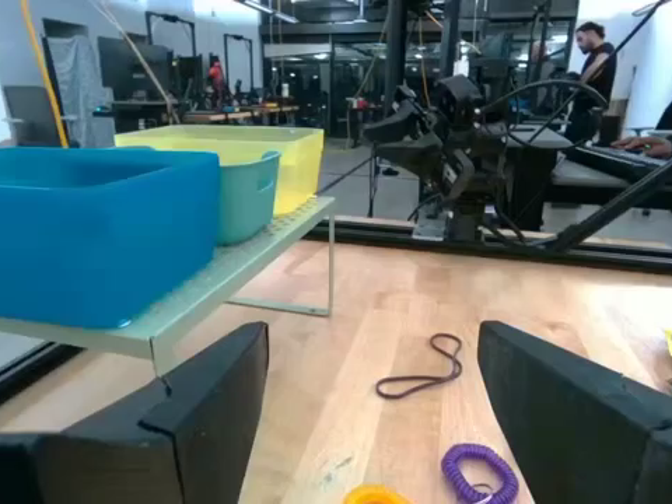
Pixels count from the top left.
Input: Is the point at (2, 297) further back in the scene than the point at (41, 136)? Return a boolean.
Output: false
Input: Is the point at (347, 210) further back in the scene than the point at (581, 317)? Return a boolean.
Output: true
Input: Is the point at (234, 116) further back in the scene than the point at (328, 213)? Return a boolean.
Output: true
Input: What's the camera depth reading for the point at (237, 42) in centimetres?
Output: 537
Input: In three-dimensional space, how far apart are the point at (234, 116) and the point at (41, 136) in centimetres?
Output: 209
Input: Q: distance between the point at (328, 213) and the point at (2, 297) in centimetres?
Output: 33
Input: how far is the point at (581, 317) from the point at (237, 42) in real life
(in centimetres)
Output: 567
